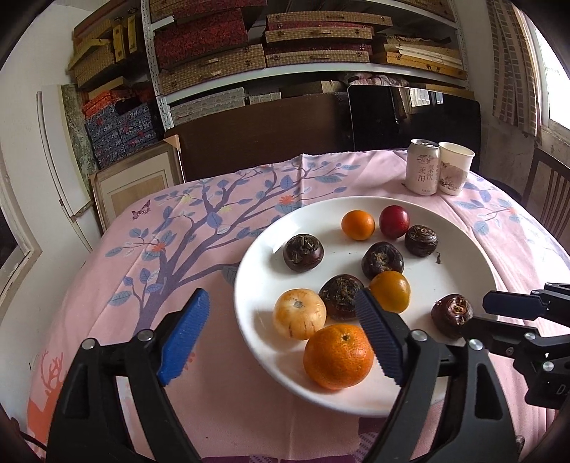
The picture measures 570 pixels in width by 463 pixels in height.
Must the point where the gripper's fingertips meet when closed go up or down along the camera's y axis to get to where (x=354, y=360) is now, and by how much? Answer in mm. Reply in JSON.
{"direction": "down", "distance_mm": 39}

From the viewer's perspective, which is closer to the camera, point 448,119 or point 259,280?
point 259,280

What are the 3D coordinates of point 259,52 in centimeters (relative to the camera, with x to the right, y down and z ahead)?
(-10.6, -84.8, 75.7)

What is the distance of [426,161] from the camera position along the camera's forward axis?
11.19 inches

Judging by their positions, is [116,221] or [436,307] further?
[116,221]

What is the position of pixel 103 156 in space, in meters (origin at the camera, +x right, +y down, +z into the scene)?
(-1.127, -0.495, 0.975)

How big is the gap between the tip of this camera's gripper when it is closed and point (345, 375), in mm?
66

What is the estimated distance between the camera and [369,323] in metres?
0.089

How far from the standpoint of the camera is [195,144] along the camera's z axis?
0.971 meters

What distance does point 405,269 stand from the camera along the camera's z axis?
20.3 centimetres

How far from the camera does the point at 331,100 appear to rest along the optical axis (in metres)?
0.898

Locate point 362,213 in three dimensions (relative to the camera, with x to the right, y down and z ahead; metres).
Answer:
(0.093, -0.025, 0.239)

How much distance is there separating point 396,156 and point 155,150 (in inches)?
41.51

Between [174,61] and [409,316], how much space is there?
116.4 centimetres

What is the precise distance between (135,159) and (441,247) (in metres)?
1.272

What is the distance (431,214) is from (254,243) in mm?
219

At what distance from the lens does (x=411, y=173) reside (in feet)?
1.042

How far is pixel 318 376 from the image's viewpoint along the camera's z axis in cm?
11.1

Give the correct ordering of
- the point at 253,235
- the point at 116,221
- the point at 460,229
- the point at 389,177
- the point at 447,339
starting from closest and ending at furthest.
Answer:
the point at 447,339 → the point at 460,229 → the point at 253,235 → the point at 389,177 → the point at 116,221

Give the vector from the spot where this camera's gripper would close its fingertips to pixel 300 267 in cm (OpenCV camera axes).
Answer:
(1.8, -0.2, 8.7)

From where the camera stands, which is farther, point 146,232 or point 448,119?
point 448,119

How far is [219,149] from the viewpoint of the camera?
0.994m

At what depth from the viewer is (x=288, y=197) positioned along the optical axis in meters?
0.371

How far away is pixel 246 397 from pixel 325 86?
121.3 centimetres

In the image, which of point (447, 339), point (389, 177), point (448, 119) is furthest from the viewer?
point (448, 119)

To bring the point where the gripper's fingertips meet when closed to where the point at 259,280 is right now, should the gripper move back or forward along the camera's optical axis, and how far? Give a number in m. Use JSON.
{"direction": "forward", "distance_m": 0.077}

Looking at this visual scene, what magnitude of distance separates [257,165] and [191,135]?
375 mm
